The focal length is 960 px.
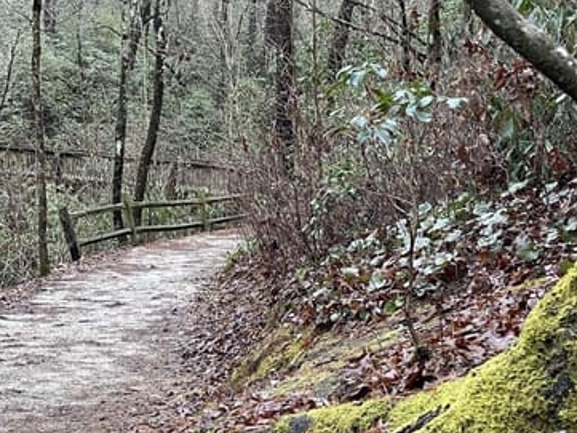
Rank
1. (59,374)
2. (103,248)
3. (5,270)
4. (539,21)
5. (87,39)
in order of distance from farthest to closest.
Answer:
(87,39)
(103,248)
(5,270)
(59,374)
(539,21)

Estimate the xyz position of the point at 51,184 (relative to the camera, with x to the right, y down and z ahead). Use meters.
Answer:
(-5.31, -0.72, 21.20)

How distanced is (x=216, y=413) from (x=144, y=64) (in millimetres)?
22444

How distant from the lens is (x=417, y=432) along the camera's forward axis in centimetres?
256

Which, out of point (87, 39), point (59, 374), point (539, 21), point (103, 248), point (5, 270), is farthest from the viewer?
point (87, 39)

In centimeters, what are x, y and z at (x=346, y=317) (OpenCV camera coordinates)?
(42, 74, 704)

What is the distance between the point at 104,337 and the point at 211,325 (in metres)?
1.23

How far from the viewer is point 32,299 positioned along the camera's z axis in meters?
13.3

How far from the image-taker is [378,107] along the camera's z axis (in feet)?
22.6

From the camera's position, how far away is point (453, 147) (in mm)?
7504

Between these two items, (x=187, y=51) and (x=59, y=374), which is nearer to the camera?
(x=59, y=374)

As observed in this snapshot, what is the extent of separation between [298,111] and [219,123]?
61.4 feet

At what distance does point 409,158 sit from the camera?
25.7 feet

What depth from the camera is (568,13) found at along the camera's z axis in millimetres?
6661

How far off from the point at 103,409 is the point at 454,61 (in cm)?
429

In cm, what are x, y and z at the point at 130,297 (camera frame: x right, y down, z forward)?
(-228, 117, 1361)

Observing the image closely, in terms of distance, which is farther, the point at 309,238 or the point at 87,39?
the point at 87,39

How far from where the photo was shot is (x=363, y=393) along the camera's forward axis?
177 inches

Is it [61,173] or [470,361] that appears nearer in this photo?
[470,361]

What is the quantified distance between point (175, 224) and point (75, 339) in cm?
1252

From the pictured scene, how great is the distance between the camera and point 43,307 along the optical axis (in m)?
12.7

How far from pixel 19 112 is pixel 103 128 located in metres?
4.74

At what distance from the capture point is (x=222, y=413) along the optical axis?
5.92 meters
